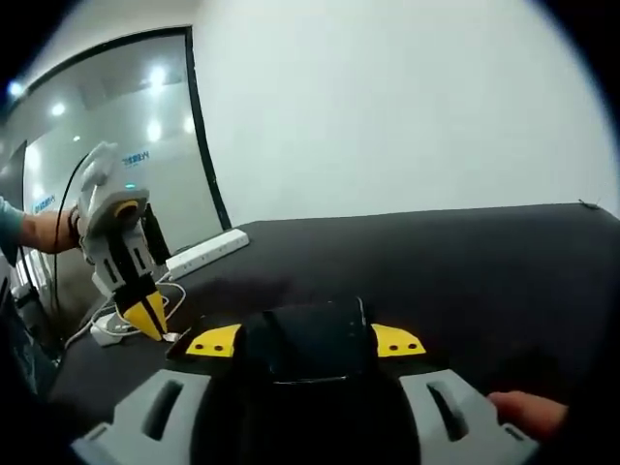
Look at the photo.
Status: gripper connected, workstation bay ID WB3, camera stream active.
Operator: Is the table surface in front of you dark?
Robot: Yes, it is.
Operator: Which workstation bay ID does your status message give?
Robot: The status message gives the workstation bay ID as WB3.
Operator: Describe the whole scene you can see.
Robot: You are looking across a dark table towards a plain white wall, with your own yellow-tipped gripper in the foreground. On the left, a person's arm is by another white and black gripper with yellow tips, near a white power strip and some cables. Behind that is a dark-framed glass panel reflecting bright lights.
Operator: Which is closer to where the photo was taken from, the point at (216,144) or the power strip at (205,252)?
Robot: The power strip at (205,252).
Operator: Compared with the point at (241,72), is the point at (335,167) closer to the camera?
Robot: Yes.
Operator: Range to the point at (360,300), in cm?
Robot: 12.3 cm.
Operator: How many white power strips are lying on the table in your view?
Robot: One power strip.
